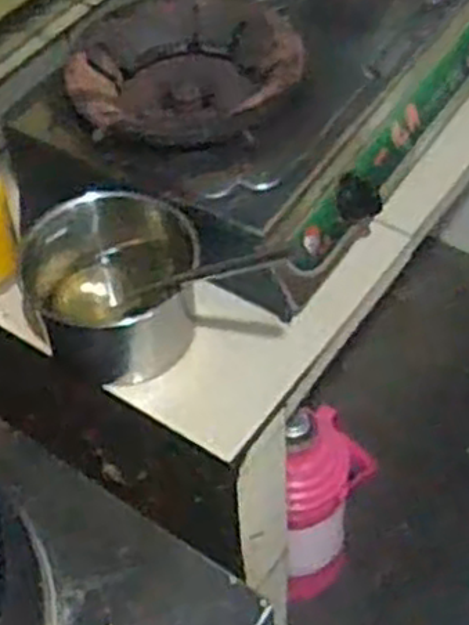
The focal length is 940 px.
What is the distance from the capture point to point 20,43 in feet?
3.896

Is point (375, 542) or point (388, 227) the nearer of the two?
point (388, 227)

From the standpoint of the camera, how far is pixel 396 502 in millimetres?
1645

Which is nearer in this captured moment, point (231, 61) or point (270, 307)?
point (270, 307)

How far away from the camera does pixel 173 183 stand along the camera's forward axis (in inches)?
39.25

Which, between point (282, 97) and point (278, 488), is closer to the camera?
point (282, 97)

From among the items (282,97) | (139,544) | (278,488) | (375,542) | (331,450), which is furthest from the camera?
(375,542)

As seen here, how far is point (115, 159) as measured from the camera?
3.325ft

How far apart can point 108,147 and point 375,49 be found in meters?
0.314

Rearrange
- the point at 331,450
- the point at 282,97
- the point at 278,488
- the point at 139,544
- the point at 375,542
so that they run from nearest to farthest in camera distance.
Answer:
the point at 139,544 → the point at 282,97 → the point at 278,488 → the point at 331,450 → the point at 375,542

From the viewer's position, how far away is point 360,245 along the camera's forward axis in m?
1.056

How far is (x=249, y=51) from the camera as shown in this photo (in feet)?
3.494

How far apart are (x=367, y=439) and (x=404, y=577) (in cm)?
24.8

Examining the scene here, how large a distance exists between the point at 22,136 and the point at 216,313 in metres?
0.296

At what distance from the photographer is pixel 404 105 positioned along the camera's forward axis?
1.067 meters

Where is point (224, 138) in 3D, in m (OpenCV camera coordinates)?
(-0.010, -0.179, 0.972)

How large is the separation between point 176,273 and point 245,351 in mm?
112

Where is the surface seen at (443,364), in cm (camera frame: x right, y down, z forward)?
(38.2, 9.5, 173.6)

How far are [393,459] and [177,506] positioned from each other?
761mm

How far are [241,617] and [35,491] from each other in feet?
0.705

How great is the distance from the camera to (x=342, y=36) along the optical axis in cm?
122.6

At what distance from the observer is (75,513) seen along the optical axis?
0.833 m

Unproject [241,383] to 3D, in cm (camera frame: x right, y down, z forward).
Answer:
(0.7, 7.4, 97.9)
